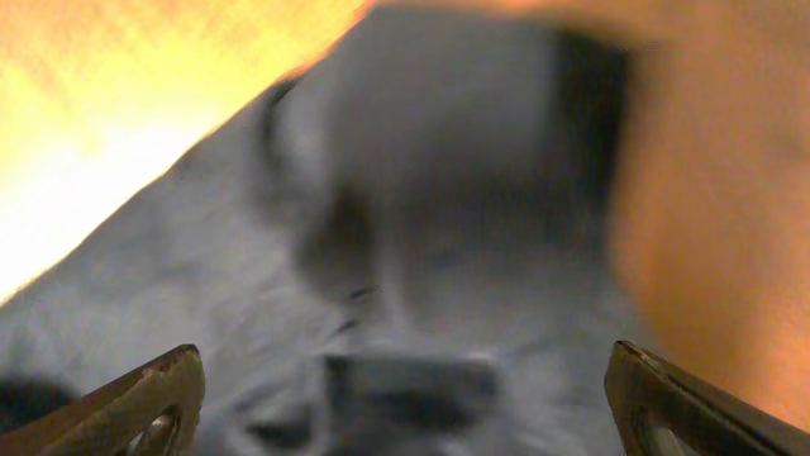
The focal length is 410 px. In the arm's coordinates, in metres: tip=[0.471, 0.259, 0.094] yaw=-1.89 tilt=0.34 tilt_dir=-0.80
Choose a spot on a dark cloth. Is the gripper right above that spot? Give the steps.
Dark cloth: pixel (375, 222)
Spot straight below the gripper: (366, 270)
Gap right in the picture ≈ 0.004 m
Gap up in the picture ≈ 0.023 m
Picture right, in the arm's axes = (cos(yaw), sin(yaw)) = (cos(-1.89), sin(-1.89)) = (-0.314, -0.949)
Picture up, in the arm's axes = (-sin(yaw), cos(yaw)) = (0.949, -0.314)
Move = gap right * picture right + gap up * picture up = 0.004 * (-0.314, -0.949) + 0.023 * (0.949, -0.314) = (0.021, -0.011) m
Goal = tip + move = (0.471, 0.259) + (0.021, -0.011) = (0.492, 0.248) m
Length of the move = sqrt(0.021^2 + (-0.011)^2) = 0.024 m
Lined up (within 0.02 m)? 0.024 >= 0.02, so no
